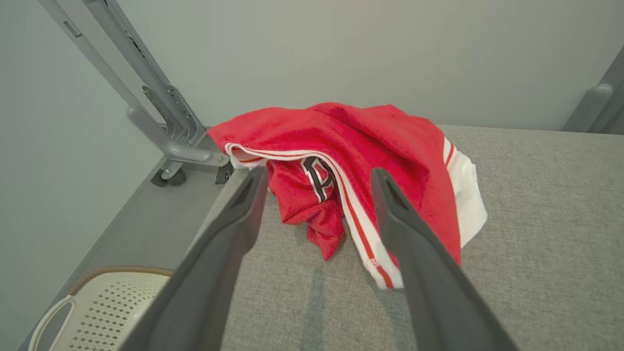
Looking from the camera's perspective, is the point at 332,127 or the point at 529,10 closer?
the point at 332,127

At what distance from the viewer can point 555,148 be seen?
0.23 meters

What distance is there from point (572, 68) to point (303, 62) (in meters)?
0.49

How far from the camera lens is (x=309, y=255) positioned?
20.5 centimetres

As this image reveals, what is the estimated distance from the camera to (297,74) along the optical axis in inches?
22.70

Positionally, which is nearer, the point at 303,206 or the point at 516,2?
the point at 303,206

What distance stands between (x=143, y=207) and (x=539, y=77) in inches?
38.63

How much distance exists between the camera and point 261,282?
7.93 inches

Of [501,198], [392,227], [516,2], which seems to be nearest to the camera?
[392,227]

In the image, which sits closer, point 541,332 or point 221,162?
point 541,332

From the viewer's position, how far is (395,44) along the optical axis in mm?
464

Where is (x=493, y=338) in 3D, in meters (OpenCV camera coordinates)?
(0.037, 0.033, 0.052)

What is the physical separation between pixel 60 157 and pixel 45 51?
0.21 meters

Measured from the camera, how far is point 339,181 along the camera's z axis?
0.570ft

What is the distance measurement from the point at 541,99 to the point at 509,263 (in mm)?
465

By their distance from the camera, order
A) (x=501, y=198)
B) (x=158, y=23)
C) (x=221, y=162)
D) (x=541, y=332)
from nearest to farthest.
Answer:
(x=541, y=332), (x=501, y=198), (x=158, y=23), (x=221, y=162)

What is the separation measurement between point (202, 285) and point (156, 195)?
81.9cm

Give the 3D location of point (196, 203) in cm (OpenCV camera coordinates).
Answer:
(-32.1, 7.8, 71.0)

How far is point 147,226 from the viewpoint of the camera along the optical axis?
691mm

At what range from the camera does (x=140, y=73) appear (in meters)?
0.65

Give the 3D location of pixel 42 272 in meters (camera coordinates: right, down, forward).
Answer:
(-0.584, 0.211, 0.529)

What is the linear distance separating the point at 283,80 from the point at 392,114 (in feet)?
1.47

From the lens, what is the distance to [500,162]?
8.80 inches
